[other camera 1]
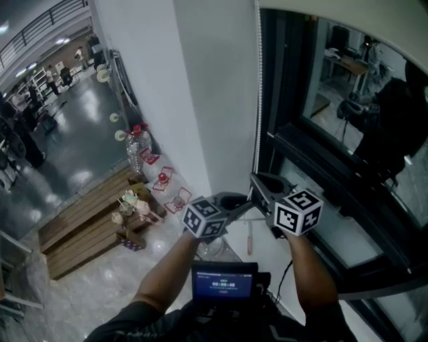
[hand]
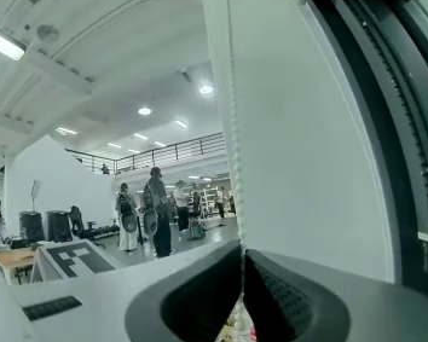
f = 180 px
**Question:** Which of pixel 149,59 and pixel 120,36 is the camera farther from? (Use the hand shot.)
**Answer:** pixel 149,59

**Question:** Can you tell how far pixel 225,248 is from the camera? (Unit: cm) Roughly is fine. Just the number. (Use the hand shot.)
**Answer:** 10

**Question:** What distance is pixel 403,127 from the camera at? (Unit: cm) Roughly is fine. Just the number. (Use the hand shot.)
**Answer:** 17

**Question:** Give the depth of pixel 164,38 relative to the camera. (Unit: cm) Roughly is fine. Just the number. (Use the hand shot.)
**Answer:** 155

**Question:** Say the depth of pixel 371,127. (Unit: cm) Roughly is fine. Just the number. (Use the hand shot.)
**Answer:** 21

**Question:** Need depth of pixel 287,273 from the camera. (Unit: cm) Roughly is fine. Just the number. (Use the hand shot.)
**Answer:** 7

